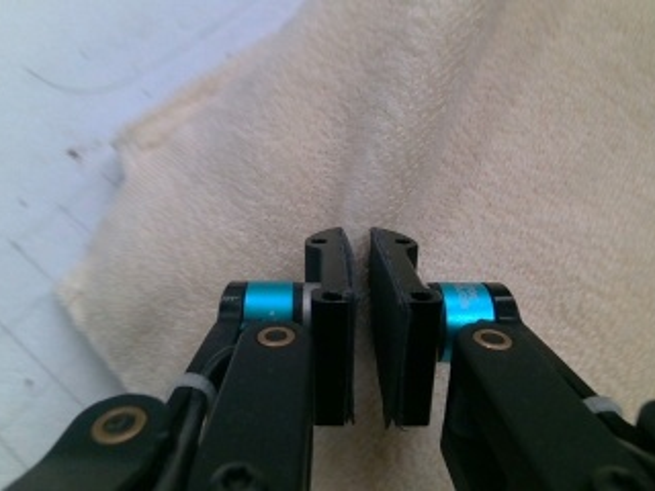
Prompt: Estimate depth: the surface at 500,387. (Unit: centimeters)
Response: 6 centimeters

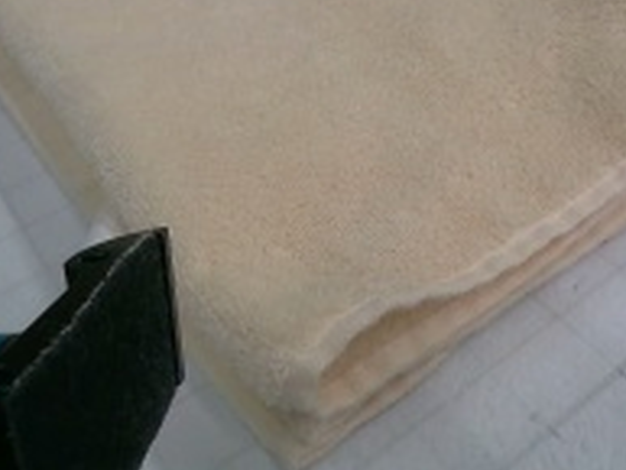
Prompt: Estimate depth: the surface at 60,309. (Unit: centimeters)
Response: 8 centimeters

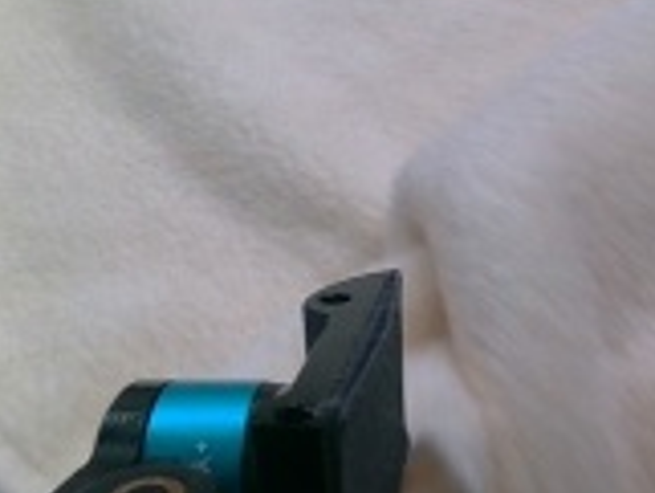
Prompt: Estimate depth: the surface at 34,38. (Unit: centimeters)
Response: 25 centimeters

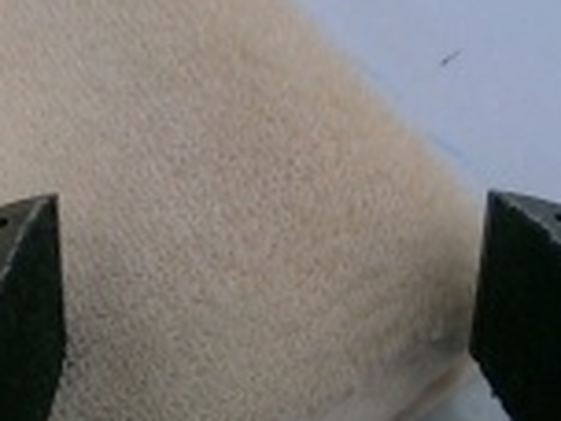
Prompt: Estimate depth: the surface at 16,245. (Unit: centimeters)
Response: 8 centimeters

